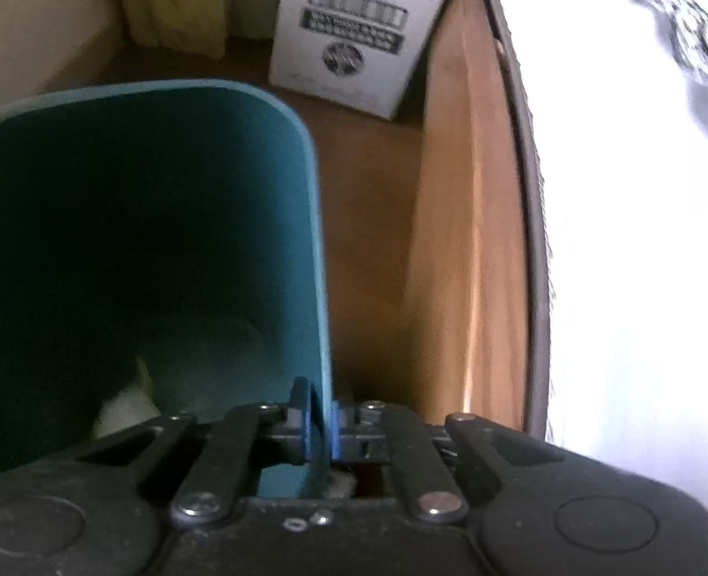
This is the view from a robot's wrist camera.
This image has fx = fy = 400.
Query: Depth to the surface at (446, 101), please. [mm] Number only.
Result: 349
Query: Which of the two, the surface at (520, 96) or the surface at (343, 428), is further from the camera?
Result: surface at (520, 96)
Query: am i right that the surface at (199, 38) is further from camera than the surface at (615, 104)
Result: Yes.
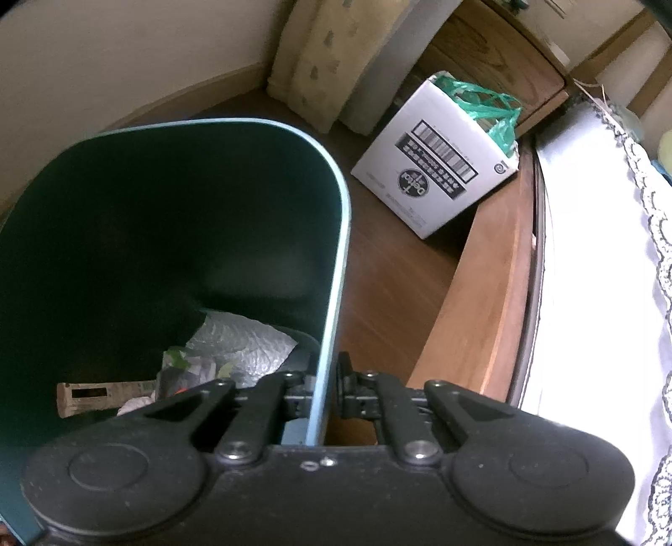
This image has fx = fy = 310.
Query: Depth to the surface at (200, 402), please. [mm] Number only.
Result: 75
Query: Which of the two, the surface at (135, 69) or the surface at (410, 303), is further from the camera?
Result: surface at (410, 303)
Query: am i right that the surface at (395, 72) is further from camera than the surface at (457, 258)
Result: No.
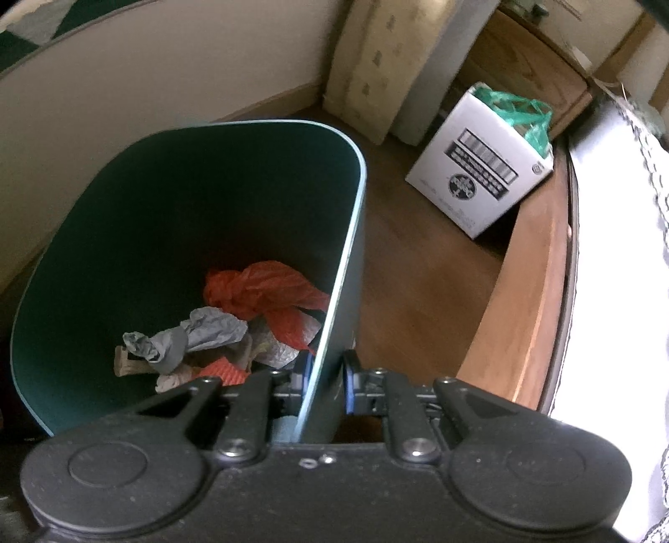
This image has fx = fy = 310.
Query: Depth to the surface at (381, 265), please. [mm] Number only.
Result: 535
Query: Which of the two, the surface at (532, 87) or the surface at (262, 26), is further from the camera?
Result: surface at (532, 87)
Query: am i right that the surface at (444, 203) is further from camera than the surface at (314, 456)
Result: Yes.
